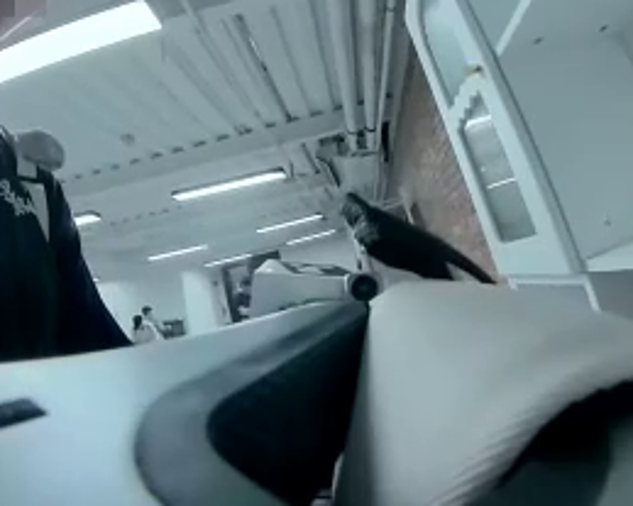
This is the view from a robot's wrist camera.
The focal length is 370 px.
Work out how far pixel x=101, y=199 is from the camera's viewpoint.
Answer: 3.857 metres
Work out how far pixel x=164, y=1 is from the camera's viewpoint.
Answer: 1.539 metres
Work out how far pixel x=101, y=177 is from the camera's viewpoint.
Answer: 3.677 metres
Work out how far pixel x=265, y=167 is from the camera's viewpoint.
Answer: 3.797 metres
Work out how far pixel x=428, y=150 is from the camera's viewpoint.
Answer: 2.241 metres
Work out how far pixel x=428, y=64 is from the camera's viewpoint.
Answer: 0.705 metres
